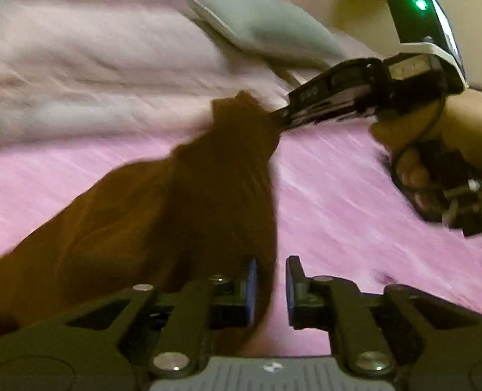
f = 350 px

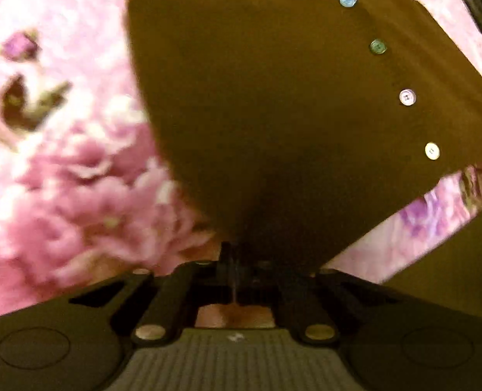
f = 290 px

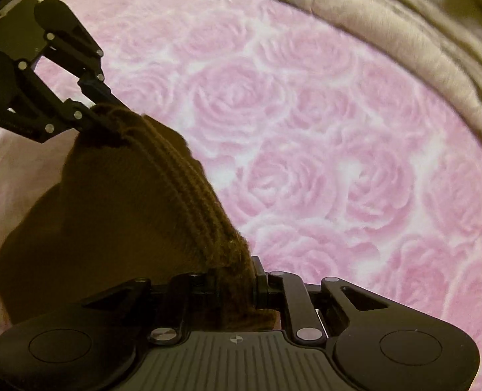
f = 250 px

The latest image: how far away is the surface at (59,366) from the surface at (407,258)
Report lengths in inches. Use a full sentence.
distance from the surface at (407,258) to the surface at (59,366) is roughly 10.6 inches
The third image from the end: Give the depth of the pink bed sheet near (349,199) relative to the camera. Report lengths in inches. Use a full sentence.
The camera is separated from the pink bed sheet near (349,199) by 31.7 inches.
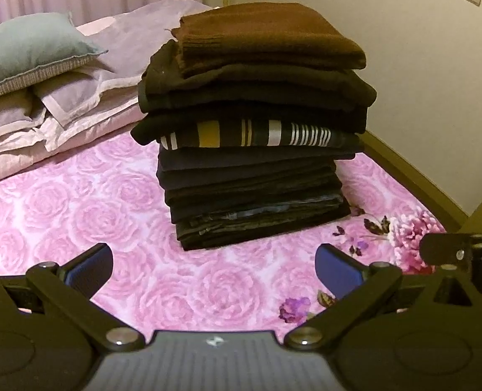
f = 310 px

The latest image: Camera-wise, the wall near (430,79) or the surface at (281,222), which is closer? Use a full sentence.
Of the wall near (430,79) and the surface at (281,222), the shallower in depth is the surface at (281,222).
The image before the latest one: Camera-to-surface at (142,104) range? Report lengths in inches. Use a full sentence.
The surface at (142,104) appears at a camera distance of 10.5 inches.
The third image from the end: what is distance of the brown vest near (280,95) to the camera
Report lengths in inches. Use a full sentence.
The camera sees the brown vest near (280,95) at a depth of 9.0 inches.
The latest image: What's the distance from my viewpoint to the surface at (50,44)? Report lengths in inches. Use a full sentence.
The camera depth at the surface at (50,44) is 25.2 inches.
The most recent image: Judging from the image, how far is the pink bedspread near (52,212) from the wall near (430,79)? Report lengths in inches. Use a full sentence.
Measured point to point, the pink bedspread near (52,212) and the wall near (430,79) are 57.1 inches apart.
